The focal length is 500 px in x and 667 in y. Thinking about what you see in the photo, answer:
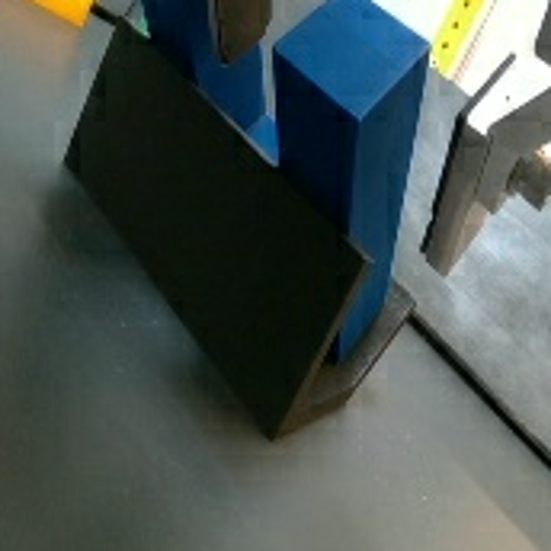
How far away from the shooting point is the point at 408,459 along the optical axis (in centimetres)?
19.7

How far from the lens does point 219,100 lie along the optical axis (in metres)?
0.182

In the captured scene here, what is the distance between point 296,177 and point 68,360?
0.233 feet

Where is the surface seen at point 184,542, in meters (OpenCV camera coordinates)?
(-0.018, 0.040, 0.104)

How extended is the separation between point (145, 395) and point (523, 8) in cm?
56.3

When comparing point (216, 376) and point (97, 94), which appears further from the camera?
point (97, 94)

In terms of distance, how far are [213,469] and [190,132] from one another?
0.272 feet

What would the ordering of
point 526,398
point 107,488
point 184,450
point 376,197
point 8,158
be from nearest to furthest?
point 107,488, point 184,450, point 376,197, point 8,158, point 526,398

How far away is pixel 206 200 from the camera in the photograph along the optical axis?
6.39 inches

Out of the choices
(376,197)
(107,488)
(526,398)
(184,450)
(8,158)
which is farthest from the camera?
(526,398)

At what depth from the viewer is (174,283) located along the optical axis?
16.8 centimetres

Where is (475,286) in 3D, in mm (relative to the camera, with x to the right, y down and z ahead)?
(149, 6, 368)

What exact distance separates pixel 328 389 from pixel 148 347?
6.5 centimetres

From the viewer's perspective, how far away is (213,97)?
0.589 feet

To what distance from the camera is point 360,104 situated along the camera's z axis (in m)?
0.117

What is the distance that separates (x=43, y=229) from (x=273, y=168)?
0.071m

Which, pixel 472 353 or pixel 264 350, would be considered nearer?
pixel 264 350

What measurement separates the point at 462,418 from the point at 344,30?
20.3 cm

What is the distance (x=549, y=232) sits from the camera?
39.1 centimetres

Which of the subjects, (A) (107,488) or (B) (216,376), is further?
(B) (216,376)

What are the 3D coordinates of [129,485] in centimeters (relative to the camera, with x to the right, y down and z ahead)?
(-3.0, 3.2, 10.6)

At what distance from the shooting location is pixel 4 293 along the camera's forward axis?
124mm

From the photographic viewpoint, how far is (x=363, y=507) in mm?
153
